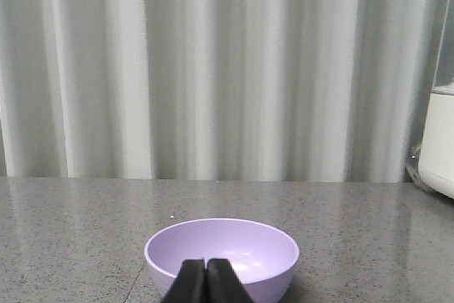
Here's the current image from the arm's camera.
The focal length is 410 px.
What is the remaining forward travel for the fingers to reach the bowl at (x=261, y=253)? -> 24.4 cm along the approach axis.
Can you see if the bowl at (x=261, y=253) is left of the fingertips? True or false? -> false
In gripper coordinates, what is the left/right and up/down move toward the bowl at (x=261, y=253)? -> Move the gripper 5.4 cm right and 13.2 cm down.
